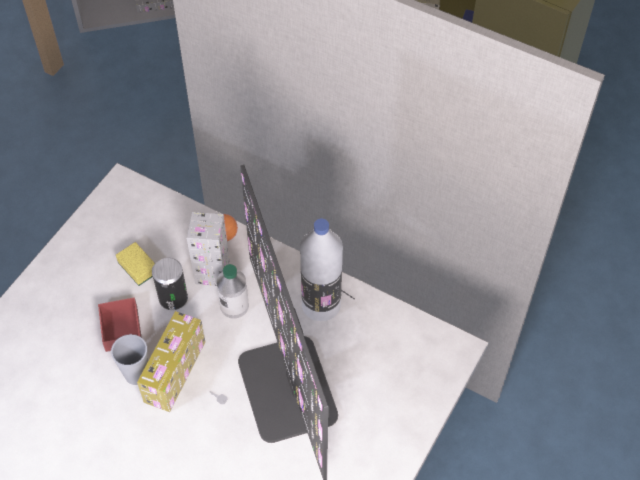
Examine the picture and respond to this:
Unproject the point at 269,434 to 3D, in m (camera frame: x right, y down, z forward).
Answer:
(-0.104, 0.401, 2.171)

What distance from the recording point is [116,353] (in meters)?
2.19

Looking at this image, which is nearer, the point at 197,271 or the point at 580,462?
the point at 197,271

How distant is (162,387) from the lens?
213.2 cm

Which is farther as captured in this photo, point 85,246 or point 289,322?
point 85,246

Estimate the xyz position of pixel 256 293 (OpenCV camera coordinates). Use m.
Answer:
(-0.143, 0.120, 2.372)

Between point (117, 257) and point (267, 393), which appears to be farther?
point (117, 257)

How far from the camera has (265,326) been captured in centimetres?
232.4

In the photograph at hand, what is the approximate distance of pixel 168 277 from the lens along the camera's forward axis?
225.1 cm

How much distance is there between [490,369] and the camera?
3.04 m

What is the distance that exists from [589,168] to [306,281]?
1.78 metres

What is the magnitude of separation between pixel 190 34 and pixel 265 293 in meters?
0.78

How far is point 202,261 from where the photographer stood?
230.1cm

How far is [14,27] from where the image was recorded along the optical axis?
4.06m

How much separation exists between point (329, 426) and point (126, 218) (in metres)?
0.71

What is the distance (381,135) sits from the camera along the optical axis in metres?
2.48

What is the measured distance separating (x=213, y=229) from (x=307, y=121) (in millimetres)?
485
